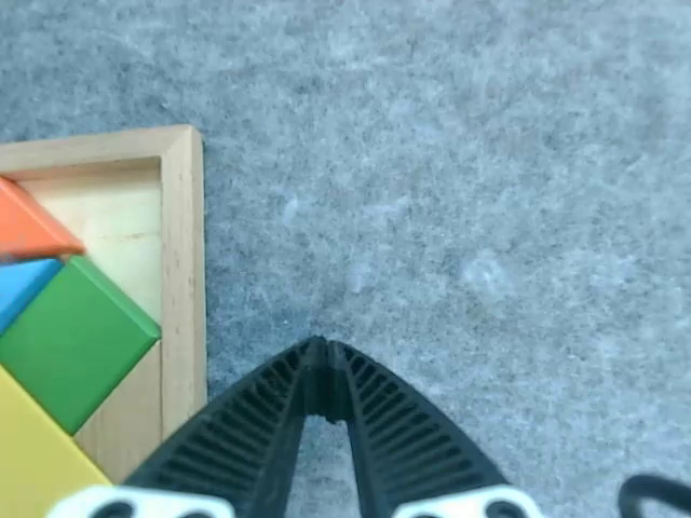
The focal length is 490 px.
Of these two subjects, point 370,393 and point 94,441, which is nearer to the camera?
point 370,393

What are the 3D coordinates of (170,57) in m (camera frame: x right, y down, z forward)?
(-0.060, -0.064, 0.156)

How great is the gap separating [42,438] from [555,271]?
14.6 centimetres

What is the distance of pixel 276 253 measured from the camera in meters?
0.142

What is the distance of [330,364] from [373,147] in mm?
66

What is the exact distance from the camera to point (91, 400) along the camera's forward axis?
0.131 m

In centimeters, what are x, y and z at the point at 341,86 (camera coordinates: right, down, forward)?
(-0.5, -5.3, 14.8)

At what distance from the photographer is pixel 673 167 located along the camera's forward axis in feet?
0.446

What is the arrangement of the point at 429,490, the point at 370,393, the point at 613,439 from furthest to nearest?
1. the point at 613,439
2. the point at 370,393
3. the point at 429,490

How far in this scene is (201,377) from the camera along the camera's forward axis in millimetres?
134

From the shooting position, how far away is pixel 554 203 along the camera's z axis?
0.138 metres

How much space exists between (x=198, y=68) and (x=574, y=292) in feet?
0.431

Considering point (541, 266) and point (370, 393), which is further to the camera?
point (541, 266)

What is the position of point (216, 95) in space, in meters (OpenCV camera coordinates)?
(-0.044, -0.051, 0.152)

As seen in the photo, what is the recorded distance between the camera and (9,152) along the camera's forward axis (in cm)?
14.5

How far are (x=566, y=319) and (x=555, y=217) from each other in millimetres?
29

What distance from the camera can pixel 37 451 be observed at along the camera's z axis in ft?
0.424

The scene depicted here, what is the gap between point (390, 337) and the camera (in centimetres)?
13.6

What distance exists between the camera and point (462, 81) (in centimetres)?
14.6

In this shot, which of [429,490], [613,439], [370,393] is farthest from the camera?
[613,439]

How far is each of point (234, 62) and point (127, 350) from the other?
0.092m

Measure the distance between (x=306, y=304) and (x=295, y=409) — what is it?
0.140 feet

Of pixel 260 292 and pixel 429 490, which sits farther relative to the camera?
pixel 260 292
